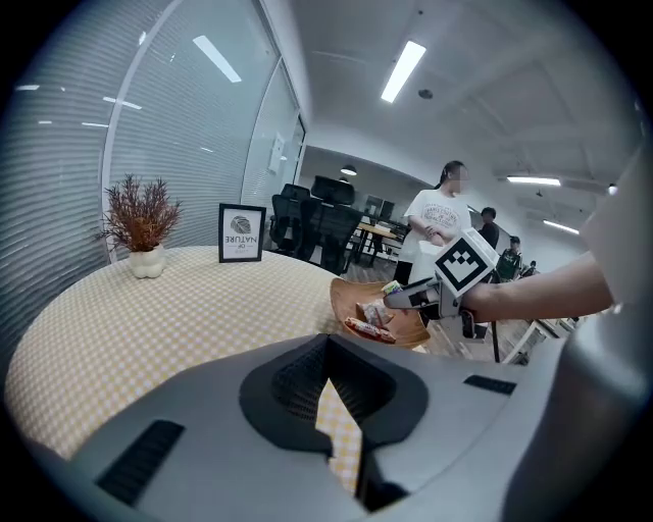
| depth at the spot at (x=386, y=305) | 0.28 m. |
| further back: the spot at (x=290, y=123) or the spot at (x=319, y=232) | The spot at (x=290, y=123). |
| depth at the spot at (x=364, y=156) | 2.81 m. |
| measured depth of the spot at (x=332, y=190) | 1.03 m. |
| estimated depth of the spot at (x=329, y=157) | 3.18 m. |
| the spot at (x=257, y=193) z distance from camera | 1.53 m. |
